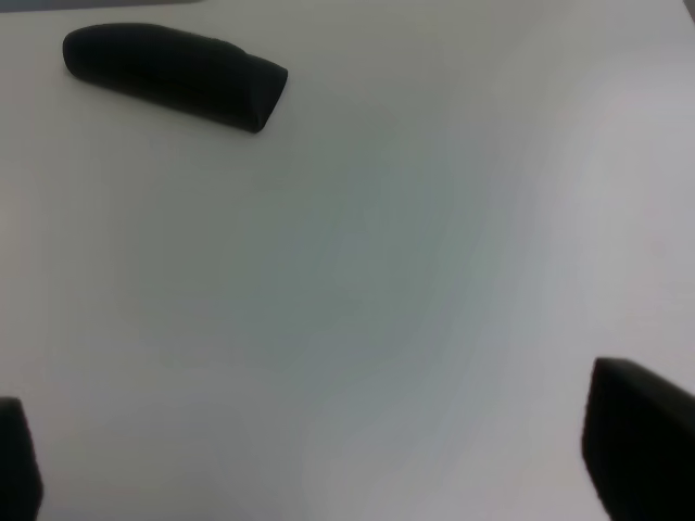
distance camera to the pouch at [174, 75] - 347 millimetres
Distance (the surface at [243, 117], the pouch at [174, 75]) - 42 millimetres
spatial distance the surface at [113, 428] to the surface at [243, 75] - 187 millimetres
farther target (the surface at [249, 116], the surface at [379, 459]) - The surface at [249, 116]
viewer distance to the surface at [418, 447] - 276 millimetres
farther item, the surface at [243, 117] vs the surface at [113, 428] - The surface at [243, 117]
front-most of the surface at [243, 75], the surface at [474, 480] - The surface at [474, 480]
